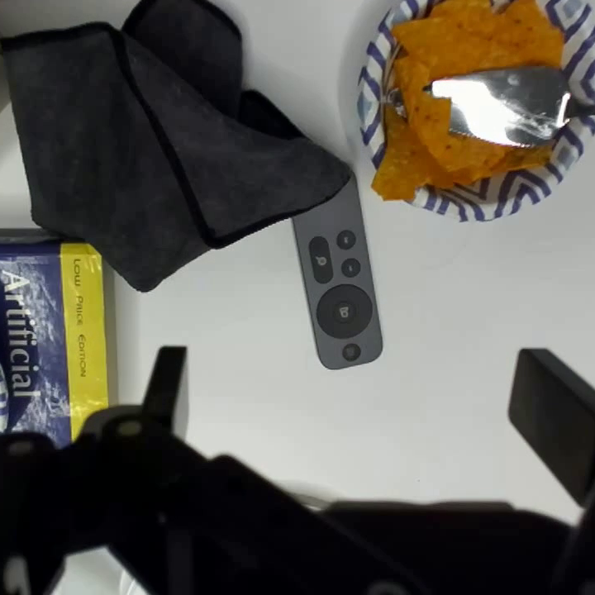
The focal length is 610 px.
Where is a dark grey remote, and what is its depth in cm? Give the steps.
Position in the image: (329, 228)
Edges: (303, 280), (370, 270)
Size in the image = √((370 - 303)² + (280 - 270)²) = 68 px
Real size ≈ 4.6 cm
Depth = focal length × real size / size in the image = 610 × 4.6 / 68 = 41.3 cm
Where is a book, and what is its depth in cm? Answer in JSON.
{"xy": [20, 279], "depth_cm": 36.0}
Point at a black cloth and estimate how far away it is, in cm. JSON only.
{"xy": [171, 162], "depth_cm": 35.1}
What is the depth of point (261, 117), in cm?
37.6
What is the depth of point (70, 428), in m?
0.39
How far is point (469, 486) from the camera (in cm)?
46.9
